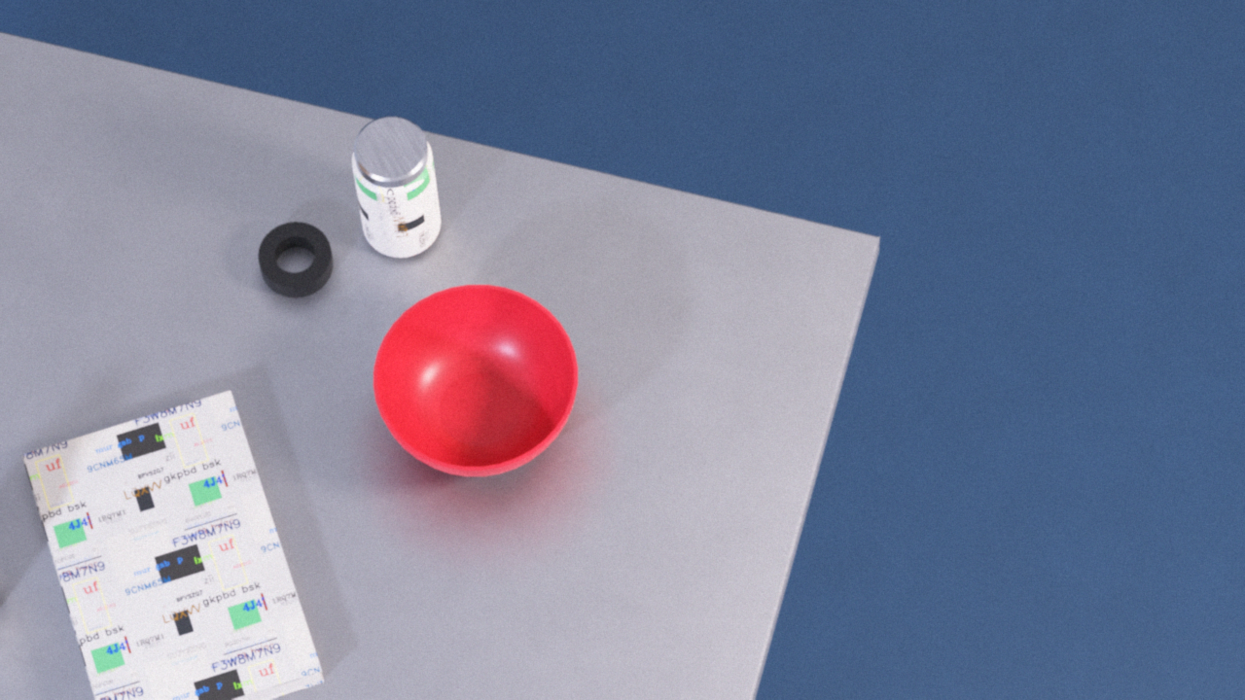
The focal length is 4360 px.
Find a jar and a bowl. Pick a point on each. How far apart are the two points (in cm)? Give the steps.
Jar: at (396, 187), depth ≈ 335.0 cm
Bowl: at (476, 379), depth ≈ 341.0 cm
Gap across the image ≈ 16.0 cm
Depth gap = 341.0 − 335.0 = 6.0 cm
Total distance = √(gap across the image² + depth gap²) = √(16.0² + 6.0²) = 17.1 cm
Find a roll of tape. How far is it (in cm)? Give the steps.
Position in the image: (289, 240)
Edge pixels: (287, 222), (303, 295)
Apparent size = √((303 − 287)² + (295 − 222)²) = 75 px
Real size ≈ 6.2 cm
Depth = focal length × real size ÷ apparent size = 4360 × 6.2 ÷ 75 = 360.4 cm
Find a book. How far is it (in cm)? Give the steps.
Position in the image: (172, 560)
Edge pixels: (66, 601), (278, 536)
Apparent size = √((278 − 66)² + (601 − 536)²) = 222 px
Real size ≈ 16.8 cm
Depth = focal length × real size ÷ apparent size = 4360 × 16.8 ÷ 222 = 329.9 cm
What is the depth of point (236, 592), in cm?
331.6
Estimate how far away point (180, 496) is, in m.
3.35
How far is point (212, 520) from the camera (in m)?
3.34
